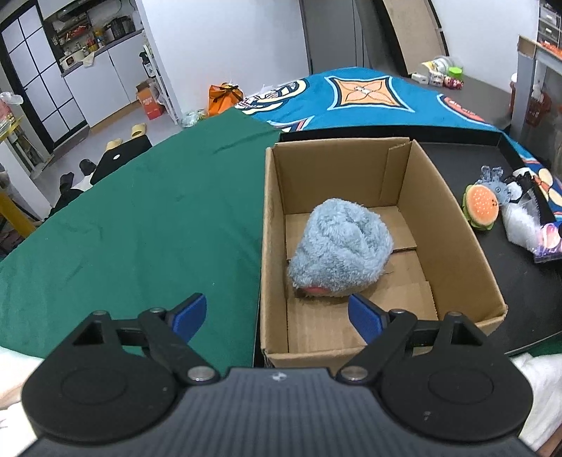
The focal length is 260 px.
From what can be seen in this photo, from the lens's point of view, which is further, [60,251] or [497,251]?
[60,251]

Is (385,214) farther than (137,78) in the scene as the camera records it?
No

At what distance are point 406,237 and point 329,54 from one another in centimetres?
155.3

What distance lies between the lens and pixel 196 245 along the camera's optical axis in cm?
34.1

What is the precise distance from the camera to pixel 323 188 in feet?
0.960

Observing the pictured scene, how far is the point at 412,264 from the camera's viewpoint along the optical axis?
0.823 feet

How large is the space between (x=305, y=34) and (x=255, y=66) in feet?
1.423

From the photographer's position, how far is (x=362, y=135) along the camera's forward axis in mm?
386

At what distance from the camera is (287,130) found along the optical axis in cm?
47.8

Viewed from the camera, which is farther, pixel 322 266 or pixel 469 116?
pixel 469 116

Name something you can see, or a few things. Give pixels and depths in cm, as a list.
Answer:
- fluffy grey-blue plush (338, 248): 20.6 cm
- open brown cardboard box (452, 225): 18.0 cm

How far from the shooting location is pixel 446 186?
187 millimetres

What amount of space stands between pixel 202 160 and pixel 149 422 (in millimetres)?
477

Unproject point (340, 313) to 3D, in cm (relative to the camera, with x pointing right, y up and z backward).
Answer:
(5.8, -7.3, -22.9)

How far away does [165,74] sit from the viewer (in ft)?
3.889

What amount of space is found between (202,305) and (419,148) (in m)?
0.241

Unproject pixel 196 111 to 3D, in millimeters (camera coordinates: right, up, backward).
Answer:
(-455, 683, -1295)

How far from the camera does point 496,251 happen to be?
0.243m
